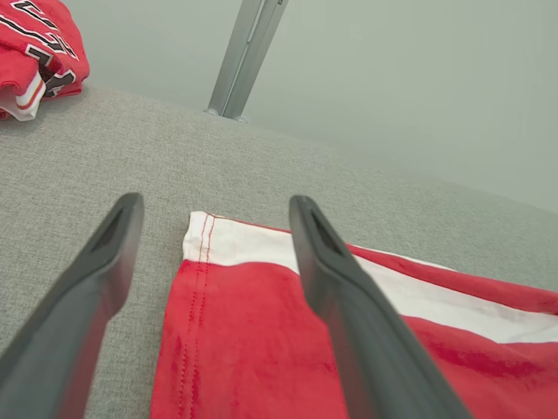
Q: how much farther is the surface at (490,254) compared to the surface at (266,378)
Report lengths in cm. Reply in plain English.
A: Something like 23.1 cm.
Q: Check: the surface at (223,75) nearer than 40 cm to camera?
A: no
Q: Can you tell me which is farther away, the surface at (400,157) or the surface at (118,61)? Reply in plain English.
A: The surface at (400,157) is further.
Q: The surface at (186,180) from the surface at (266,378), distance (cm)? Reply in plain English.
A: ~16.5 cm
Q: What depth would a depth sensor at the camera report for the surface at (186,180) (cm)? Reply in plain English.
A: 28.9 cm or so.
Q: Please determine how far apart the surface at (490,254) and the surface at (223,75) are. Report lengths in cm. Reply in plain English.
A: Roughly 52.1 cm.
Q: What depth does the camera see the surface at (475,13) at (cm)? Reply in plain English.
A: 71.2 cm, roughly.
Q: The surface at (400,157) to the surface at (118,61), how far (cm)? Reply in plain English.
A: Close to 64.7 cm.
